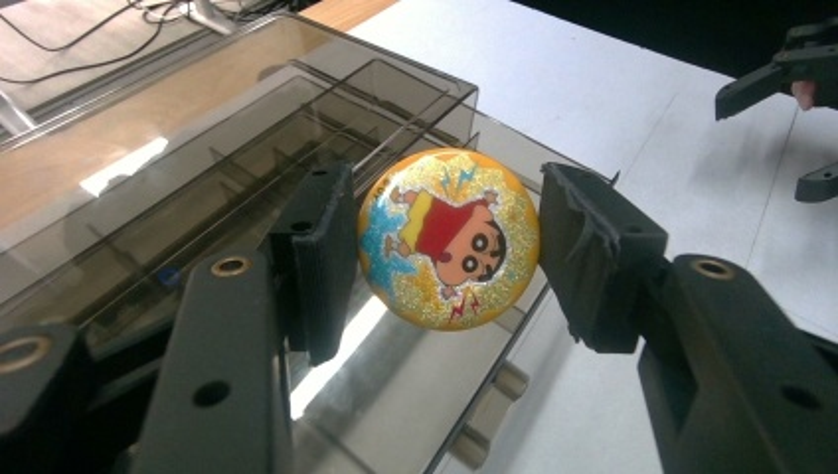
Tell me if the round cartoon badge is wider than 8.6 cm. no
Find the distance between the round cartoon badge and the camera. 9.5 cm
